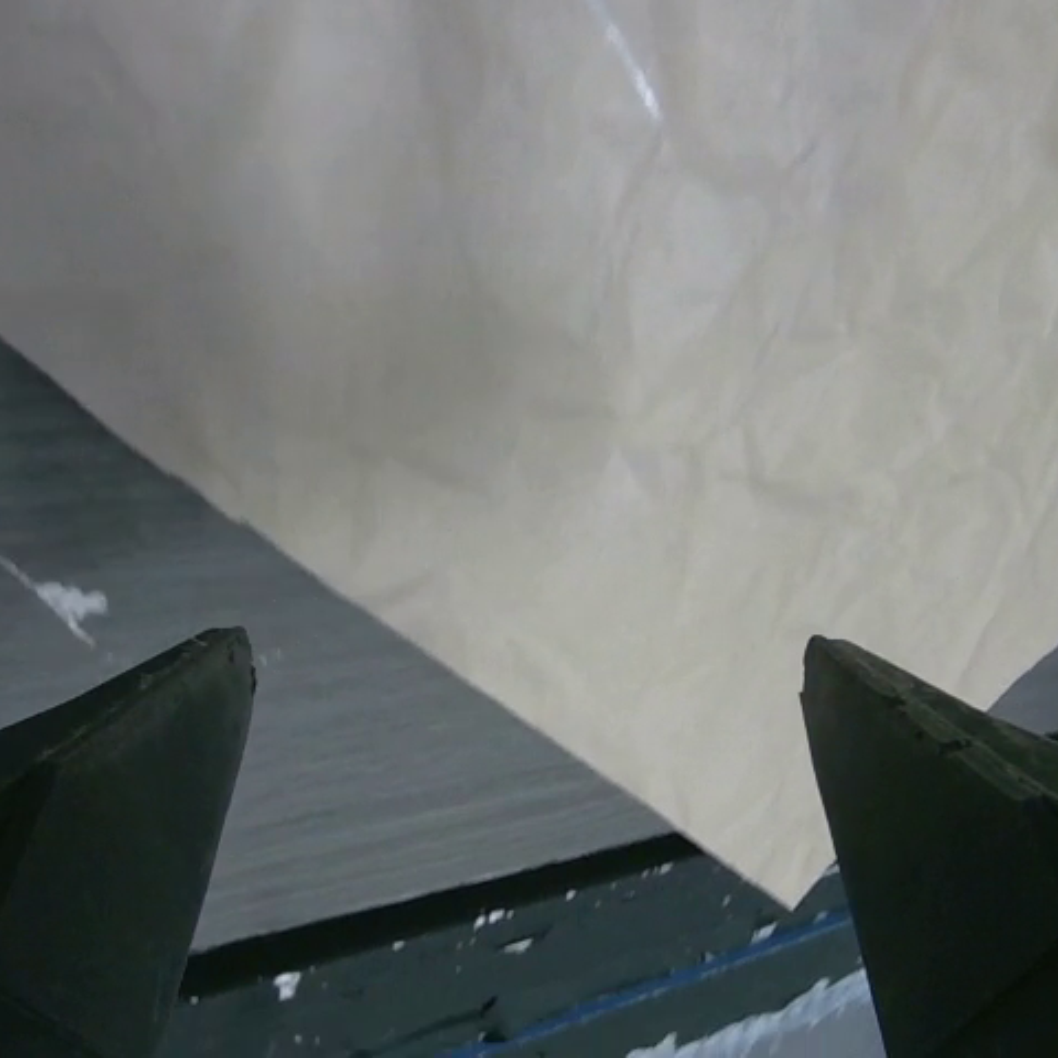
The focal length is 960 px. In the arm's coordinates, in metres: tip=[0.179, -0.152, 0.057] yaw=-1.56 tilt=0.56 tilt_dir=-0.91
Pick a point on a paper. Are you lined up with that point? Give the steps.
Paper: pixel (627, 309)
Going straight down, the gripper lands at: (414, 516)
Gap right in the picture ~ 0.045 m
Gap up in the picture ~ 0.036 m
Picture right, in the arm's axes = (cos(yaw), sin(yaw)) = (cos(-1.56), sin(-1.56)) = (0.011, -1.000)
Picture up, in the arm's axes = (-sin(yaw), cos(yaw)) = (1.000, 0.011)
Move = gap right * picture right + gap up * picture up = 0.045 * (0.011, -1.000) + 0.036 * (1.000, 0.011) = (0.036, -0.045) m
Target = tip + move = (0.179, -0.152) + (0.036, -0.045) = (0.215, -0.197) m
Length of the move = sqrt(0.036**2 + (-0.045)**2) = 0.058 m
Lined up (within 0.02 m)? 0.058 >= 0.02, so no
